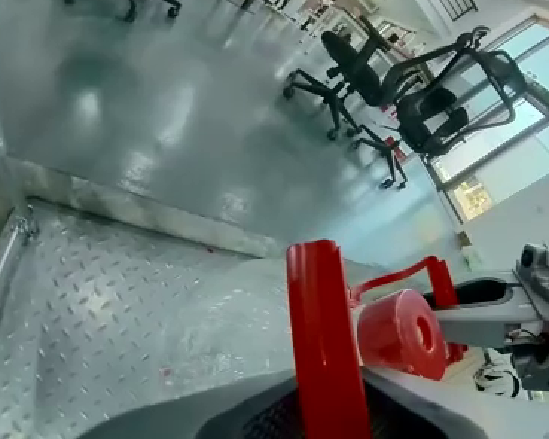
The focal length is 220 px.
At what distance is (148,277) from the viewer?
52.4cm

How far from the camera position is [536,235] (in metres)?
1.58

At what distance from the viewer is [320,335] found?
82 millimetres

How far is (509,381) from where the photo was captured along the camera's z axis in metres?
0.99

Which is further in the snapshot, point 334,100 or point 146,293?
point 334,100

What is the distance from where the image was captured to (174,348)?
45.5 cm

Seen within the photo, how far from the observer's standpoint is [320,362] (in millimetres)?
75

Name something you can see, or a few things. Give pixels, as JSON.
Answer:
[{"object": "red hoop handle", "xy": [328, 390]}]

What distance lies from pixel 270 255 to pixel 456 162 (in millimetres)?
4283

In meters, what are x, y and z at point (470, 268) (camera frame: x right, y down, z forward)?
(2.448, 0.550, 2.099)

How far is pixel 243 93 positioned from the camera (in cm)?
106.2

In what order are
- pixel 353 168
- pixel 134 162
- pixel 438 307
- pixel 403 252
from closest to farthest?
pixel 438 307
pixel 134 162
pixel 403 252
pixel 353 168

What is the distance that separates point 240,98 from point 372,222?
0.85 m

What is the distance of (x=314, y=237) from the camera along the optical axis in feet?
2.45

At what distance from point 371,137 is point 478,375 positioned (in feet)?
8.54

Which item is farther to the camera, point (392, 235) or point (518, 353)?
point (392, 235)

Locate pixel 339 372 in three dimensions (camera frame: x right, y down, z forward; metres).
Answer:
(0.022, 0.058, 0.071)

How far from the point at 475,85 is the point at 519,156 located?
2.04 meters
